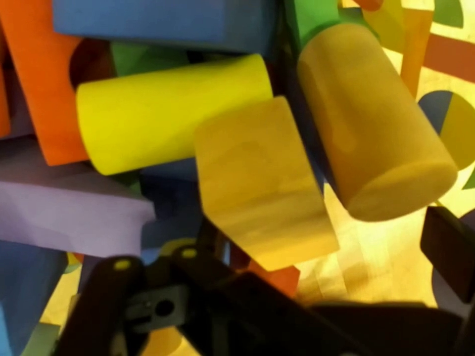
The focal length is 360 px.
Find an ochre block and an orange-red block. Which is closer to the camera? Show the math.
Ochre block: at (259, 168), depth ≈ 12.3 cm
Orange-red block: at (48, 99), depth ≈ 15.6 cm
Depths: 12.3 < 15.6
Closer to the camera: ochre block
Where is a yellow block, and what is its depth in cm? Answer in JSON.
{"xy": [168, 114], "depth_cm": 13.7}
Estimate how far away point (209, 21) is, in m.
0.132
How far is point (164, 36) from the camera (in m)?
0.134
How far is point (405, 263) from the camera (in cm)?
39.0
